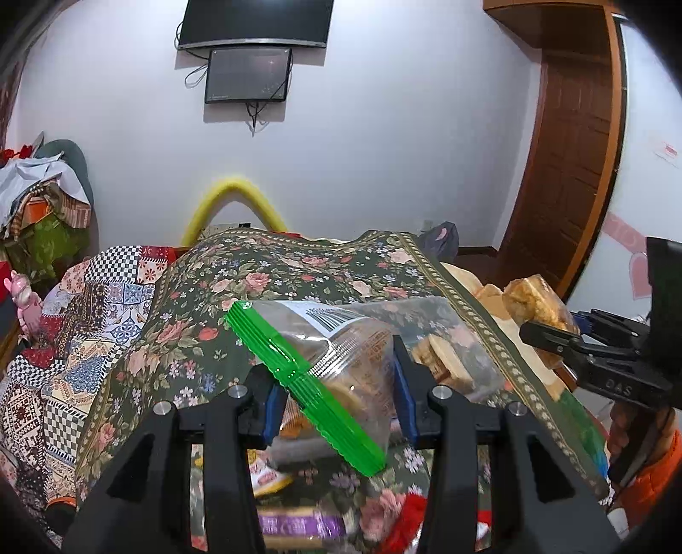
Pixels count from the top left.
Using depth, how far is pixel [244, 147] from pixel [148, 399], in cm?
roughly 123.7cm
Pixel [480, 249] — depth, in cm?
roughly 209.8cm
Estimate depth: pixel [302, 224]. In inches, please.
roughly 58.5in
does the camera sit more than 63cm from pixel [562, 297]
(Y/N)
Y
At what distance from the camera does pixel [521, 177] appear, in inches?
roughly 66.2in
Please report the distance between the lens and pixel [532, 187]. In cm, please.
roughly 159.1cm
